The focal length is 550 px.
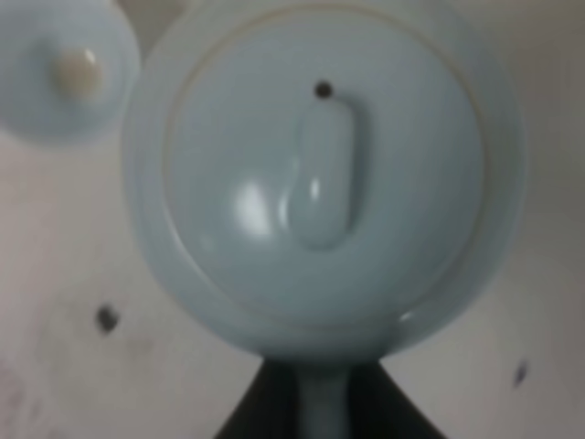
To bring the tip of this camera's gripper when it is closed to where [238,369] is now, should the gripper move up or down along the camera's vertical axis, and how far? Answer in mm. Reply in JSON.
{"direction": "down", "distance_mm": 36}

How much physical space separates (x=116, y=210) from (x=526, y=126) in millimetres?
190

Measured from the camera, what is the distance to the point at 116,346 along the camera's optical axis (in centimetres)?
24.1

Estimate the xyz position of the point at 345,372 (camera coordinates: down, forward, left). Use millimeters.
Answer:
(29, 106, -11)

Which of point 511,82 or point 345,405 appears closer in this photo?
point 345,405

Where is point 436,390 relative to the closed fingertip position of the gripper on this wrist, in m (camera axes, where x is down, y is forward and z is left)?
(0.051, 0.152, -0.067)

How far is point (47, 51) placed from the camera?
19.9 centimetres

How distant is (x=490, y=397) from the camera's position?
0.909ft

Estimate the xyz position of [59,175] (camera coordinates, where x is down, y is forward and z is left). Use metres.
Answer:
(-0.020, 0.228, 0.095)

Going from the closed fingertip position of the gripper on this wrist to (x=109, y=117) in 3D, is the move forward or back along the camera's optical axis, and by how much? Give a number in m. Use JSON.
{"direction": "forward", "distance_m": 0.079}

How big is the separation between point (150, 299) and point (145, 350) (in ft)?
0.076

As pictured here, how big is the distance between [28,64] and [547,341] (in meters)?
0.262

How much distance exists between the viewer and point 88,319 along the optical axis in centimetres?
23.7

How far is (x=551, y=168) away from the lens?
0.266 metres

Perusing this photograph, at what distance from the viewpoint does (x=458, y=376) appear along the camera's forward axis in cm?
27.2

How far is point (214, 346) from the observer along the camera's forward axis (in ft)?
0.818

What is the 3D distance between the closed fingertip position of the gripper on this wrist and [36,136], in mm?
132

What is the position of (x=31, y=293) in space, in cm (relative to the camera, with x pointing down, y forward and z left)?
(2.9, 23.2, 10.8)

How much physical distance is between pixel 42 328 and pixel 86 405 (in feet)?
0.129

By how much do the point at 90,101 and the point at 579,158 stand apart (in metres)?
0.222

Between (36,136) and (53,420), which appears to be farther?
(53,420)

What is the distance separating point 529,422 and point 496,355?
42 mm

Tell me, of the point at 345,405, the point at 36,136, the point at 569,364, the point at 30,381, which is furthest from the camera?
the point at 569,364

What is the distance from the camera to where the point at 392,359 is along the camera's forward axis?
26.5 centimetres

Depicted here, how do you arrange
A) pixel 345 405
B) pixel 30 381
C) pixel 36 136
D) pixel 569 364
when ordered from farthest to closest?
pixel 569 364 > pixel 30 381 > pixel 36 136 > pixel 345 405

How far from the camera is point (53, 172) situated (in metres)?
0.227
